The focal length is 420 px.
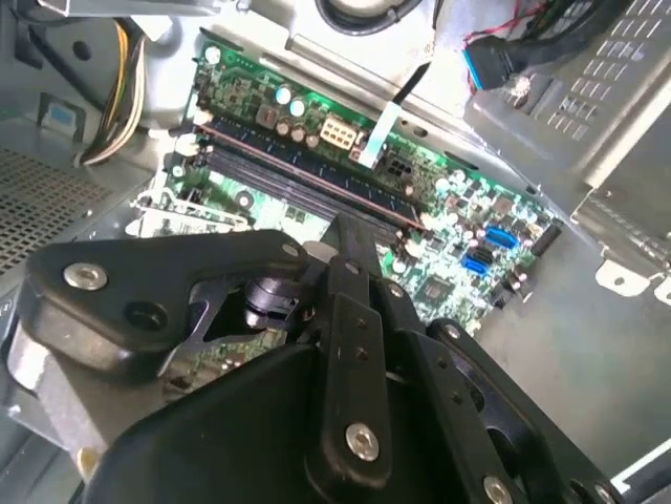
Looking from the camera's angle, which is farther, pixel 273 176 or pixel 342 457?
pixel 273 176

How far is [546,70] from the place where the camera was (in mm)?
171

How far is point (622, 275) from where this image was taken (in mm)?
121

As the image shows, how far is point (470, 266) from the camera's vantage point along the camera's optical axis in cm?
27.6

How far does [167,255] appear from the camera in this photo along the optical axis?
0.278 feet

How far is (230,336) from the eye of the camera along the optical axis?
10.3 cm

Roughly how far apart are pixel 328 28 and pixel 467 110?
9.2 cm

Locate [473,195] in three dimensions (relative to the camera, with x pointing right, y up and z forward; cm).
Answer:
(8.7, 3.5, 26.1)

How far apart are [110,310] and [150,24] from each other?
0.183 metres

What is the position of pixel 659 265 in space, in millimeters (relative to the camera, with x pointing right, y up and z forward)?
(103, -4, 130)

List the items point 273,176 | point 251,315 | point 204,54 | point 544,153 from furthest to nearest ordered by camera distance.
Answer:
point 273,176 > point 204,54 > point 544,153 > point 251,315

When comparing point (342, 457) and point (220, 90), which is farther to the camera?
point (220, 90)

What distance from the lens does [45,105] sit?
0.248 m

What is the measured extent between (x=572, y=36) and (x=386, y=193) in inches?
4.87

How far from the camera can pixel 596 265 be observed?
23.5 centimetres

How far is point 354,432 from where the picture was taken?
0.063m

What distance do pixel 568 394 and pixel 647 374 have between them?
4.4 cm

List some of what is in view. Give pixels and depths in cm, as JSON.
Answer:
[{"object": "ram", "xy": [305, 173], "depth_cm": 22.4}]
